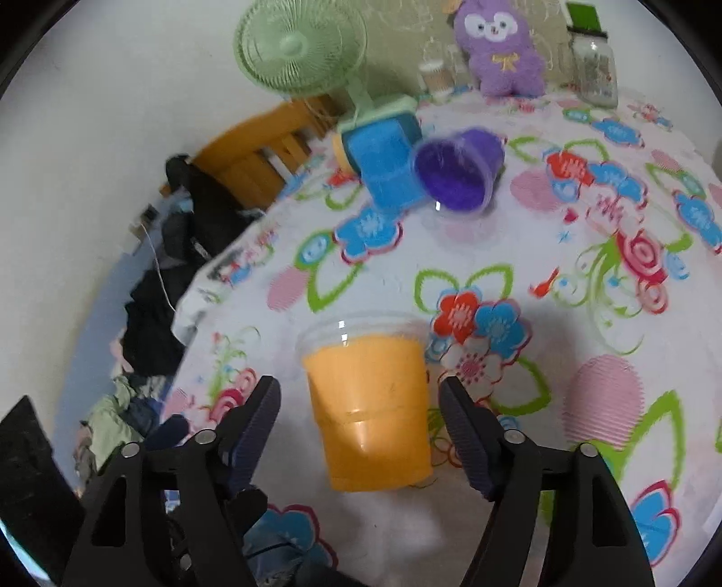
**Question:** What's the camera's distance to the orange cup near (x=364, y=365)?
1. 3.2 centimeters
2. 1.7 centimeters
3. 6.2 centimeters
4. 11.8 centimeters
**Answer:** 4. 11.8 centimeters

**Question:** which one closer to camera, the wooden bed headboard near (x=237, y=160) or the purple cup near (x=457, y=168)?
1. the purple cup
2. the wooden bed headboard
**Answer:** 1. the purple cup

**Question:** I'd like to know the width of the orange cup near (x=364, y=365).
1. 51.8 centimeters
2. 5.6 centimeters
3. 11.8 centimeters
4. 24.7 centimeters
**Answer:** 2. 5.6 centimeters

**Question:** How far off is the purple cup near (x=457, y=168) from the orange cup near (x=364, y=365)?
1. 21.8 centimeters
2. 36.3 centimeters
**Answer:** 1. 21.8 centimeters

